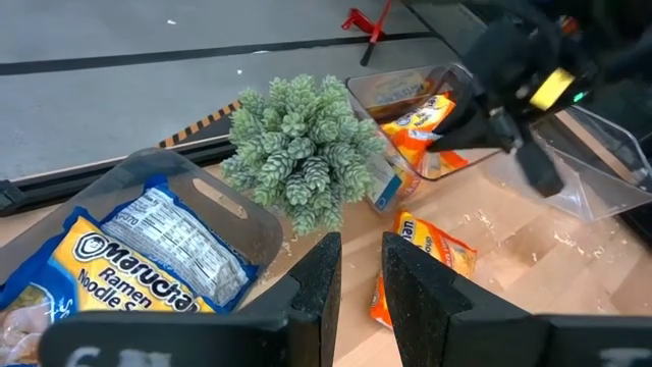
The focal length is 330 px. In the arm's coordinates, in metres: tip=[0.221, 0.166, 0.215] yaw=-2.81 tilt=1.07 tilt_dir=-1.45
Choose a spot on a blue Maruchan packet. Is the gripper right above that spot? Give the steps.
Blue Maruchan packet: pixel (153, 259)
Going straight down, the gripper lands at: (256, 356)
Error right in the picture ≈ -0.087 m
Error up in the picture ≈ 0.057 m
Picture right, in the arm's axes = (cos(yaw), sin(yaw)) = (cos(-2.81), sin(-2.81)) = (-0.946, -0.326)
Picture up, in the arm's axes = (-sin(yaw), cos(yaw)) = (0.326, -0.946)
Move = error right × picture right + error up × picture up = -0.087 × (-0.946, -0.326) + 0.057 × (0.326, -0.946) = (0.101, -0.026) m
Target = tip + move = (0.221, 0.166) + (0.101, -0.026) = (0.322, 0.140) m
Length of the move = √(0.101² + (-0.026)²) = 0.104 m
Lined up (within 0.02 m)? 0.104 ≥ 0.02, so no
